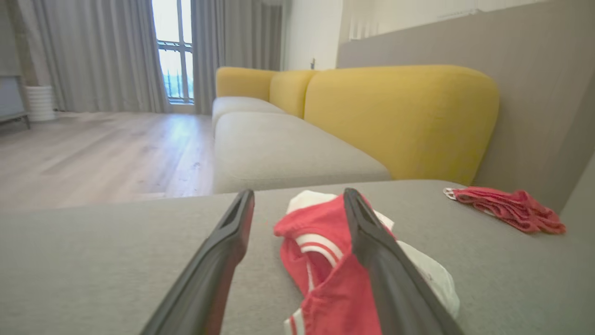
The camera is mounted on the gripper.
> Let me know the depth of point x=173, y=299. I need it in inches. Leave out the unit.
2.4
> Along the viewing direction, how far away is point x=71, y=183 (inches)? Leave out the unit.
45.9
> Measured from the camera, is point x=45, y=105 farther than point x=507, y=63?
yes
